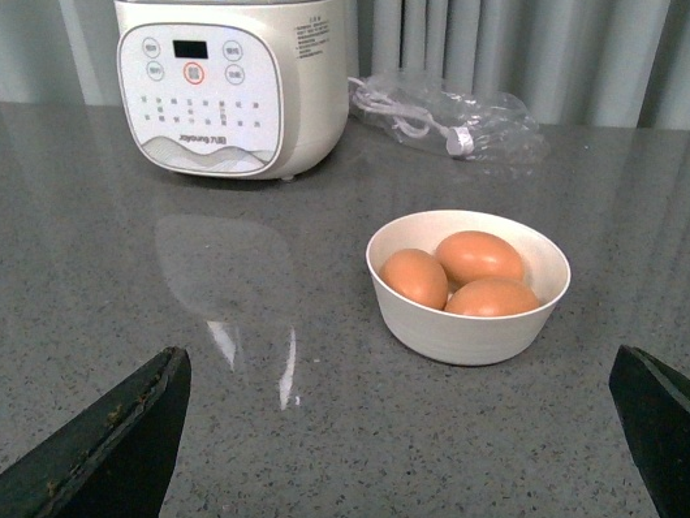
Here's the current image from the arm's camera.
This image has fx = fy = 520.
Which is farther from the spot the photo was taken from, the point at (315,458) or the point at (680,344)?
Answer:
the point at (680,344)
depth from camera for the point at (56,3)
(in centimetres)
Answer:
approx. 70.5 cm
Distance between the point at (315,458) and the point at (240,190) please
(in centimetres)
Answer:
approx. 31.2 cm
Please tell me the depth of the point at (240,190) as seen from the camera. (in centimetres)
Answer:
approx. 49.8 cm
